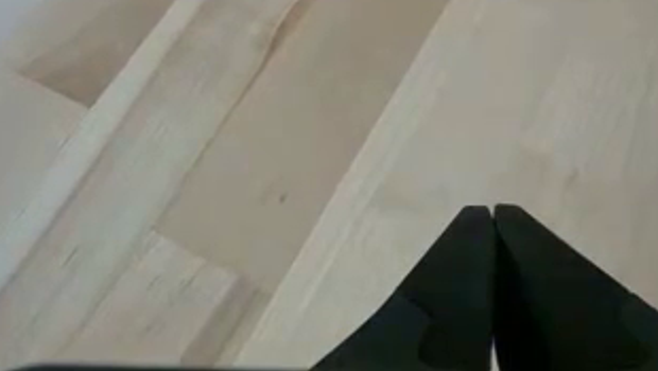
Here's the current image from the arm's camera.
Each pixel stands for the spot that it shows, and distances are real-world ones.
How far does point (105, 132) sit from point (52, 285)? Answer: 5.3 cm
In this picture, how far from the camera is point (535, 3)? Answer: 24.5 cm
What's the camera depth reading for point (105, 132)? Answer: 24.8 cm
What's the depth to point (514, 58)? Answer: 23.8 cm
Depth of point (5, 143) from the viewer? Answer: 25.1 cm
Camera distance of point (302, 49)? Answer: 25.0 cm
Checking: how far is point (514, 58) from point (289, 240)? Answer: 10.1 cm
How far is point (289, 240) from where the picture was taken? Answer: 22.6 cm
